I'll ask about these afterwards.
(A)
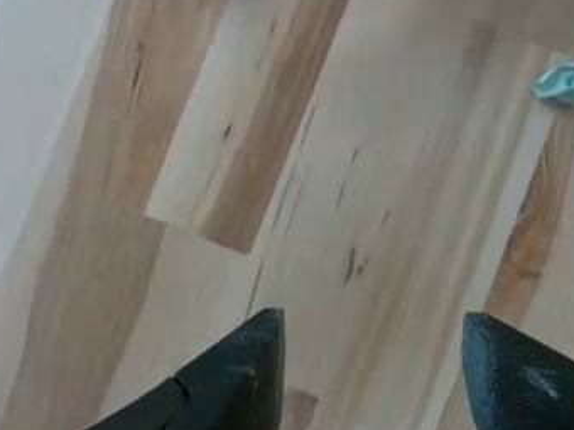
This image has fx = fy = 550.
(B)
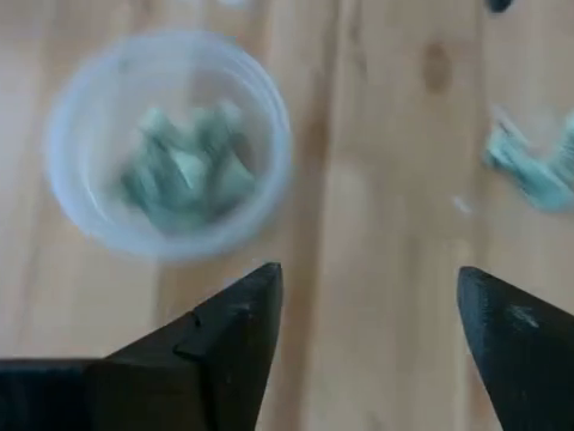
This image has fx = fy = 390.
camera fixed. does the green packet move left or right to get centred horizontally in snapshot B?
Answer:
right
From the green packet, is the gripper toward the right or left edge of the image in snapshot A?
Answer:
left
